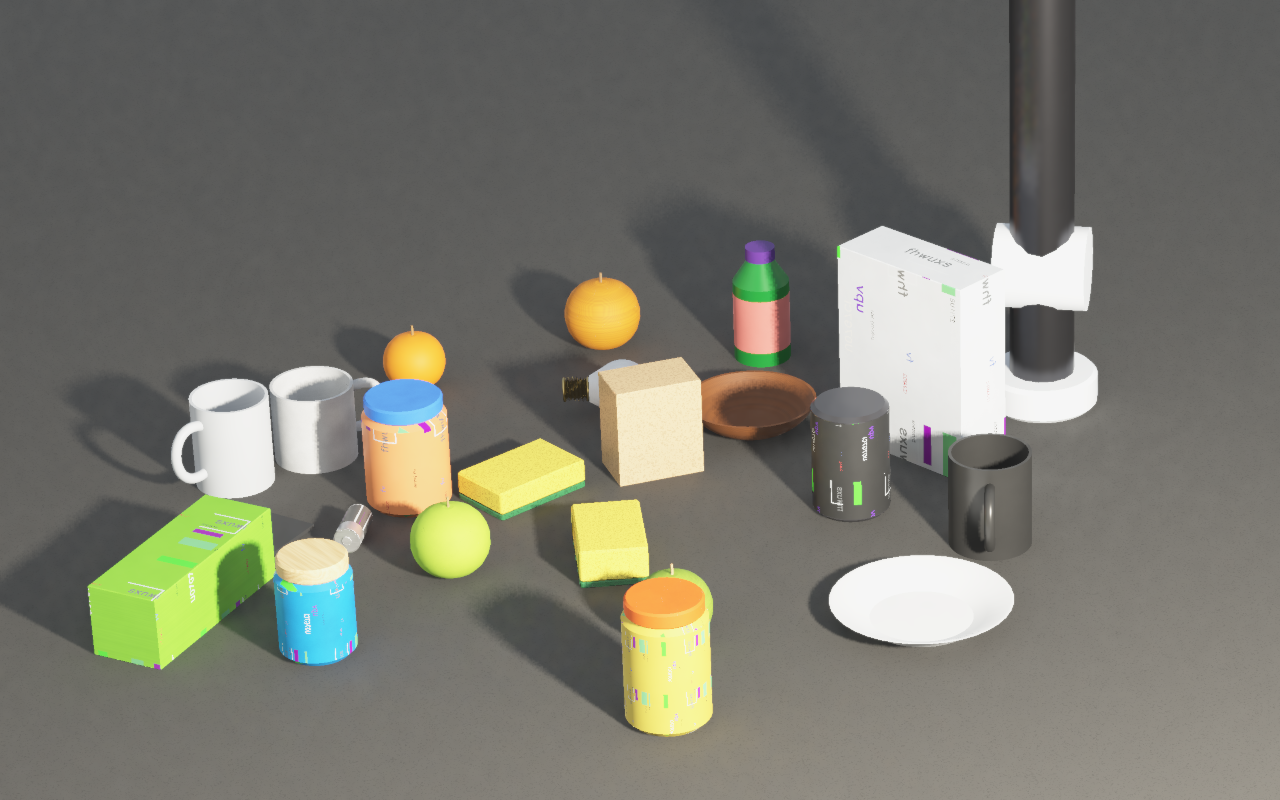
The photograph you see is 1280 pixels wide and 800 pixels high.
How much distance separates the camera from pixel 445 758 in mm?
3814

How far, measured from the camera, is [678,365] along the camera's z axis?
14.008ft

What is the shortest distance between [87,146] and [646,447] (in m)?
1.097

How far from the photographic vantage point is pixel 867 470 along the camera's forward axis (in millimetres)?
4151

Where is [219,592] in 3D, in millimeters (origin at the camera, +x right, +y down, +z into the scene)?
(-383, 175, 4039)

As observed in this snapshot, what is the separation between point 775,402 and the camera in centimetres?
439.4

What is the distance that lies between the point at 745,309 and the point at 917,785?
2.759 feet

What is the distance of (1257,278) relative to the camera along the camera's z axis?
4.633 metres

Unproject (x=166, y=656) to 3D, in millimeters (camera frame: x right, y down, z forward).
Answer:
(-424, 230, 3976)

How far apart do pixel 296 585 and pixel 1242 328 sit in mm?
1119

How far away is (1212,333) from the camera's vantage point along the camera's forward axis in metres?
4.518

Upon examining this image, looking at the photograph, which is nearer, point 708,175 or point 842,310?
point 842,310

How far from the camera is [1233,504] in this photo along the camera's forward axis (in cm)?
418.0

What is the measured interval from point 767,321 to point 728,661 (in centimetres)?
60.6

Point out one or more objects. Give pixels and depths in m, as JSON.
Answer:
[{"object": "box", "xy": [181, 581], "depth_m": 3.976}, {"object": "mug", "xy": [315, 418], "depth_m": 4.284}]

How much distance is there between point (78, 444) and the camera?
14.395 ft

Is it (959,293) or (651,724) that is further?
(959,293)

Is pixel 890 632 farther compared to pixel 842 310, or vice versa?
pixel 842 310
